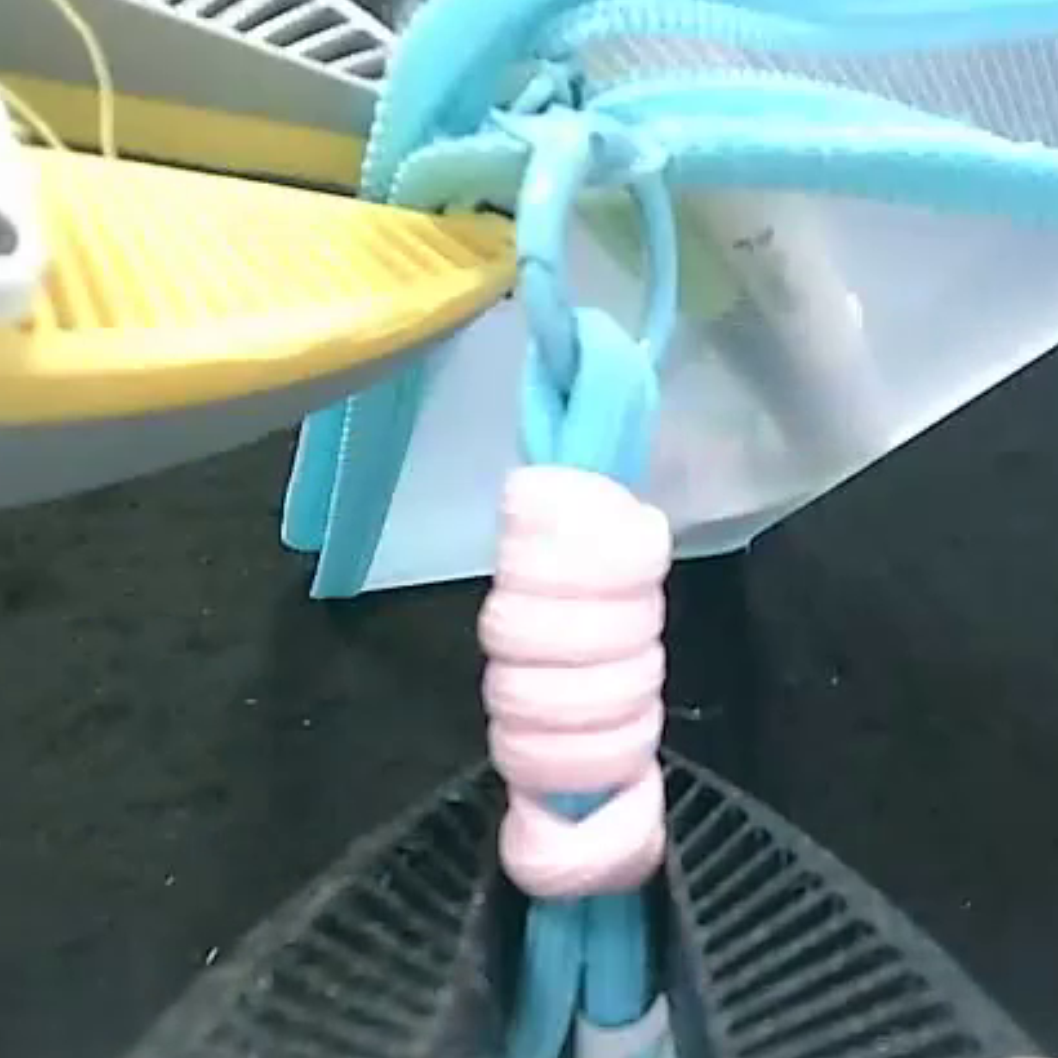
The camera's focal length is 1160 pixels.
Q1. Before I do anything, I need to know how wide the pink coil at (574, 602) is. In centimeters, please.
A1. Approximately 1.6 cm.

Q2. The pink coil at (574, 602) — real length (centimeters)?
A2. Approximately 4.0 cm.

Q3. Say the depth of the pink coil at (574, 602). In centimeters, please.
A3. Approximately 10.5 cm.

